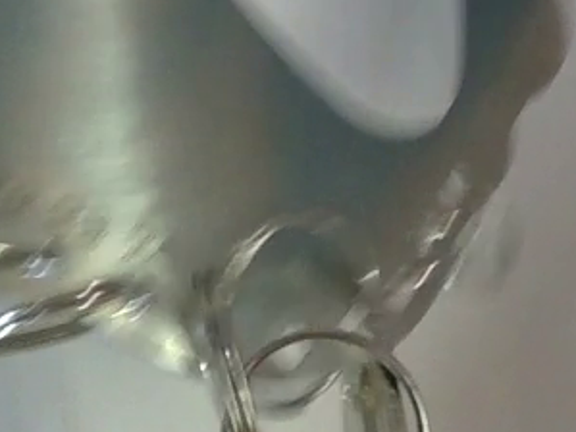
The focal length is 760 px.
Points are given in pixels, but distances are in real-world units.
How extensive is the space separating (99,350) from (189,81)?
5.2 cm

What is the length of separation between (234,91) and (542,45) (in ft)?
0.225

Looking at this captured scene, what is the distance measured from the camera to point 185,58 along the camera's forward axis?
145mm

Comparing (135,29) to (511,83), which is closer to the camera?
(135,29)

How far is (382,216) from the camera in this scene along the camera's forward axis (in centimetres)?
15.4

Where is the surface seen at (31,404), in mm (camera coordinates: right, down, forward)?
(-46, 34, 137)

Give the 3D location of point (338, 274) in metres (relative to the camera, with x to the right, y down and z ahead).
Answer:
(0.010, 0.012, 0.152)

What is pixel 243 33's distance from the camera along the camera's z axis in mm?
148

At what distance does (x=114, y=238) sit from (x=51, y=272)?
0.042ft

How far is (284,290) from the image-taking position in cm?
14.9

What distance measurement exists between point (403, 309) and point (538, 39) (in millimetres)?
65

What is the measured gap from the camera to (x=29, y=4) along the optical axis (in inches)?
5.43

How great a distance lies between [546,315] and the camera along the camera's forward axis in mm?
164

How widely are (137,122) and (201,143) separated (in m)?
0.012

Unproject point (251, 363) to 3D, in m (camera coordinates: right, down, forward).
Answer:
(-0.007, 0.029, 0.147)

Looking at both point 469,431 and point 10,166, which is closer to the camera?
point 10,166

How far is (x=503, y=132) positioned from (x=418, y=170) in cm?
2.2

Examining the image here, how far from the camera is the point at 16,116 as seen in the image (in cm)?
13.7

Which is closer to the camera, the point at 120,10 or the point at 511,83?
the point at 120,10

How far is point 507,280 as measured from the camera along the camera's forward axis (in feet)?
0.531

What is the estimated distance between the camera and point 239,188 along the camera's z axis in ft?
0.483
